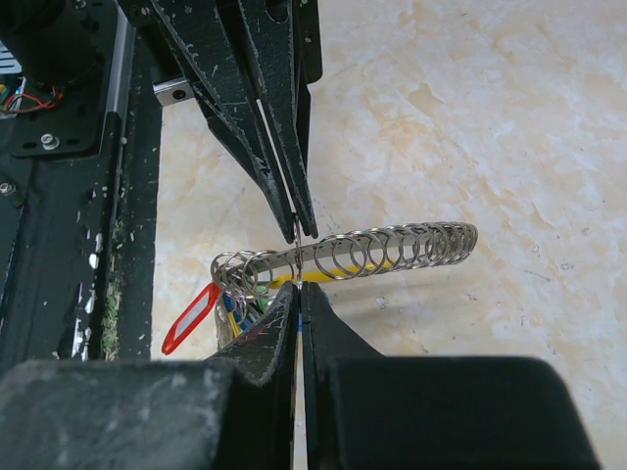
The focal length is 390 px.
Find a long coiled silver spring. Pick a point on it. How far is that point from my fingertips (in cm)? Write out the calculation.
Where the fingertips would meet: at (303, 290), depth ~ 14.9 cm
Long coiled silver spring: at (436, 244), depth ~ 17.1 cm
Ahead = object depth - fingertip depth = 17.1 - 14.9 = 2.2 cm
Right of the fingertips ~ 5.9 cm
Down from the fingertips ~ -1.7 cm
Distance = sqrt(ahead**2 + right**2 + down**2) = sqrt(2.2**2 + 5.9**2 + (-1.7)**2) = 6.5 cm
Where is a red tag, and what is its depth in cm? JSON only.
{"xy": [203, 304], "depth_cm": 18.7}
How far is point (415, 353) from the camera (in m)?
0.262
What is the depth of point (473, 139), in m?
0.339
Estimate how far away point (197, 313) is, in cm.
18.8
